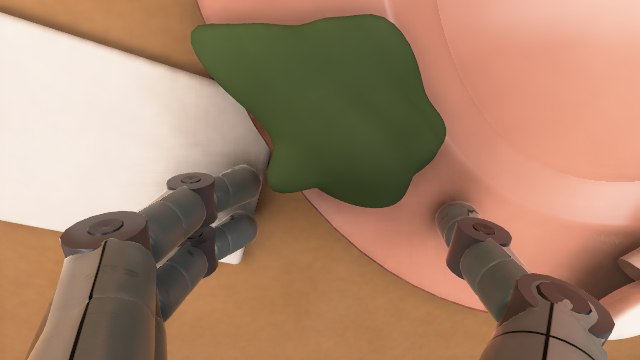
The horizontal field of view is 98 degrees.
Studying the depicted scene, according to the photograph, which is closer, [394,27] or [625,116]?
[394,27]

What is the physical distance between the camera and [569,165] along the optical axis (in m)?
0.146

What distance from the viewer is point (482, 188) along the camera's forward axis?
0.132m

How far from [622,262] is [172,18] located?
0.826ft

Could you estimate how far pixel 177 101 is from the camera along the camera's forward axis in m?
0.114

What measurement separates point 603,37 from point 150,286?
0.193 meters

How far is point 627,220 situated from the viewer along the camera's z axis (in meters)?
0.151

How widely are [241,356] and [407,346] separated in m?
0.115

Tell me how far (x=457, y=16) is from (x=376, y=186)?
80 mm

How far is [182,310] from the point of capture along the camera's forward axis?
0.165 m

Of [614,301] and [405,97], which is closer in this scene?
[405,97]

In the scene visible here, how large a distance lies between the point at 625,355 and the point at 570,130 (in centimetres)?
23.0

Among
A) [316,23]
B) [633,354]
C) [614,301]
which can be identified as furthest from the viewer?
[633,354]

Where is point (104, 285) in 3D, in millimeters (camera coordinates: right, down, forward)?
(-40, 20, 52)

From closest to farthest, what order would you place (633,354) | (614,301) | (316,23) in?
(316,23), (614,301), (633,354)

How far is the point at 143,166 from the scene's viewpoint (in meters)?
0.123

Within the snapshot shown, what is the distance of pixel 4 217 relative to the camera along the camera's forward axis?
4.95 inches

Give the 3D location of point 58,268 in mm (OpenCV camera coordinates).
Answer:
(-138, 47, 146)

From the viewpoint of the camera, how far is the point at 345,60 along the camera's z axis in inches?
3.36

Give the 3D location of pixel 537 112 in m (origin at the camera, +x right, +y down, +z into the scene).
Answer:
(0.104, -0.032, 0.133)

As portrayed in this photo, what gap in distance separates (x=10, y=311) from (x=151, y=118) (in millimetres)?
147

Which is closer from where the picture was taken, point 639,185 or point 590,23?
point 590,23

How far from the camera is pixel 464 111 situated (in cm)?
12.5
